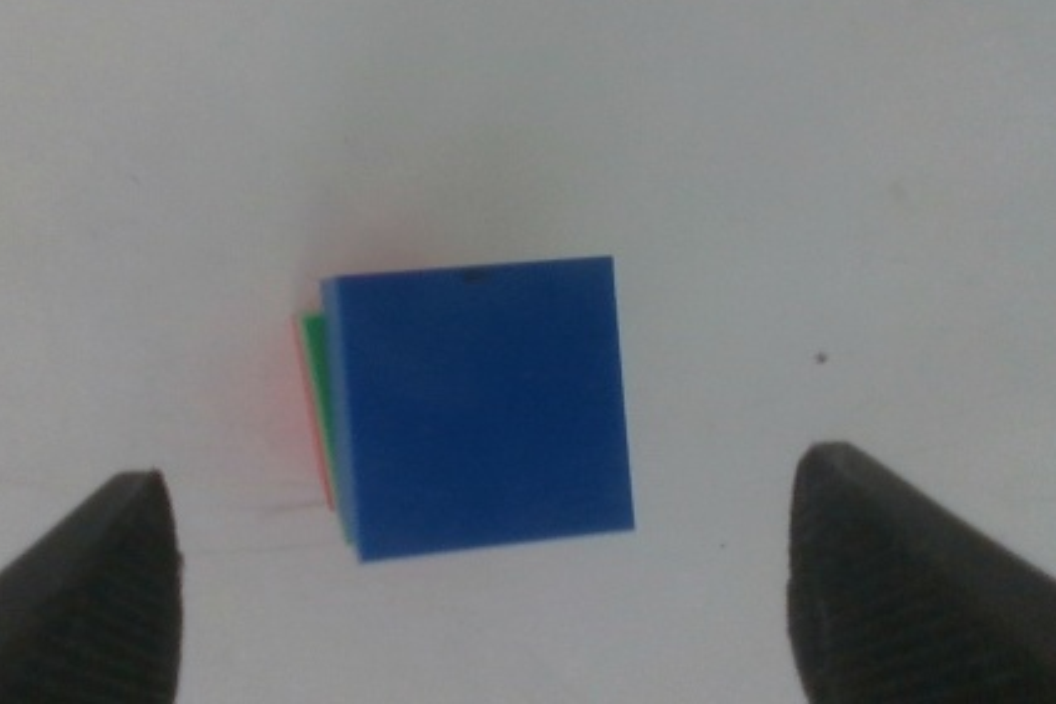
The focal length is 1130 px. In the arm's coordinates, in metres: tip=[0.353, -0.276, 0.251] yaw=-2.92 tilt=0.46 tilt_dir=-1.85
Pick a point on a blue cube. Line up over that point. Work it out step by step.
Blue cube: pixel (478, 400)
Spot straight below the gripper: (384, 454)
Offset right in the picture: about 0.016 m
Offset up in the picture: about 0.009 m
Picture right, in the arm's axes = (cos(yaw), sin(yaw)) = (cos(-2.92), sin(-2.92)) = (-0.976, -0.220)
Picture up, in the arm's axes = (-sin(yaw), cos(yaw)) = (0.220, -0.976)
Move = offset right * picture right + offset up * picture up = 0.016 * (-0.976, -0.220) + 0.009 * (0.220, -0.976) = (-0.014, -0.012) m
New position = tip + move = (0.353, -0.276) + (-0.014, -0.012) = (0.339, -0.288) m
Length of the move = sqrt((-0.014)^2 + (-0.012)^2) = 0.018 m
Lined up to begin with (within 0.02 m)? 0.018 < 0.02, so yes
